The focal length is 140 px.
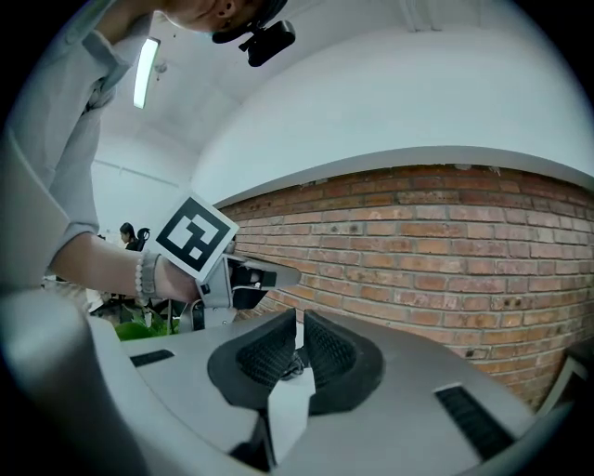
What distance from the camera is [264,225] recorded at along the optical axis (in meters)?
0.926

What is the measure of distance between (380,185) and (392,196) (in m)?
0.072

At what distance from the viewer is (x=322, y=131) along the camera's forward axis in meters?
0.559

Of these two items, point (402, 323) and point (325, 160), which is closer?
point (402, 323)

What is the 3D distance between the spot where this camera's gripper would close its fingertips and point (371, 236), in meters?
0.498

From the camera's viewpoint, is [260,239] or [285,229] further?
[260,239]

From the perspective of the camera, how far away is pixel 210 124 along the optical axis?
199.9 cm

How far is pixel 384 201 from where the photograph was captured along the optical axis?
0.495 m

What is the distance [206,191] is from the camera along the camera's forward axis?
58.87 inches

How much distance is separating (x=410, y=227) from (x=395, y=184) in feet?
0.603

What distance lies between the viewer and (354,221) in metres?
0.559

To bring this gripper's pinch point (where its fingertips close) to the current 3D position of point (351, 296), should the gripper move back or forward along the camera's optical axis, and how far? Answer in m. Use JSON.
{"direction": "forward", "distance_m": 0.400}

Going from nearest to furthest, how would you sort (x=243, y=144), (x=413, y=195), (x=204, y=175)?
(x=413, y=195), (x=243, y=144), (x=204, y=175)

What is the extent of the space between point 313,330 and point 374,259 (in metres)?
0.481

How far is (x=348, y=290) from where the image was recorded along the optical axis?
519 millimetres

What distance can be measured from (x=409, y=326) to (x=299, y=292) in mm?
486

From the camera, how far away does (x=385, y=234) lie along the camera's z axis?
1.557ft

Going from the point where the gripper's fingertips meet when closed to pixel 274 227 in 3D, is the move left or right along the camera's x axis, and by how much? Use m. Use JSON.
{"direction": "left", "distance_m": 0.140}

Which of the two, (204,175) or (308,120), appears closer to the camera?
(308,120)

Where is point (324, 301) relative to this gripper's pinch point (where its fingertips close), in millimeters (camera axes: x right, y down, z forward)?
(121, 226, 463)

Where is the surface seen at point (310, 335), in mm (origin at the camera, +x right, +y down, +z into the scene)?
(9, 73, 92)

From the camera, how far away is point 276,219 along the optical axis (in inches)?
33.92

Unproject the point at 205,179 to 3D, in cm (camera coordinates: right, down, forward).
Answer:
(-129.0, -80.1, 167.1)

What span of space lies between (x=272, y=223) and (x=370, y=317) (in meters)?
0.722

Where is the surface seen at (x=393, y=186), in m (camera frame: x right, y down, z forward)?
(0.385, -0.204, 0.480)

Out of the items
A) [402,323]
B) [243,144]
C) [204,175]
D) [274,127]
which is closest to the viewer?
[402,323]

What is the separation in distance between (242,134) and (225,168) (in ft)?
1.284
